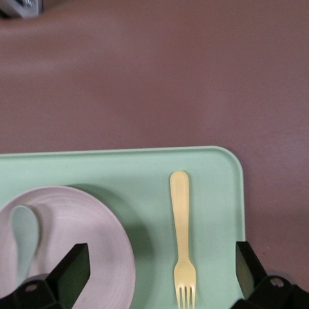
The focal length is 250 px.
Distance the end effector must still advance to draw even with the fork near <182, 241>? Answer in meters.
0.127 meters
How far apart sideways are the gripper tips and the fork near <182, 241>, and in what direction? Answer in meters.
0.016 meters to the right
